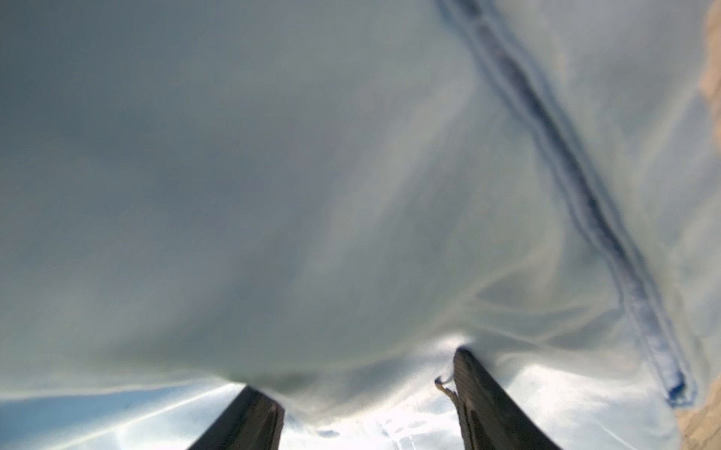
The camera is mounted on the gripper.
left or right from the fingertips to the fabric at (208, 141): Left
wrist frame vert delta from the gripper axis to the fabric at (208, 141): 7 centimetres up
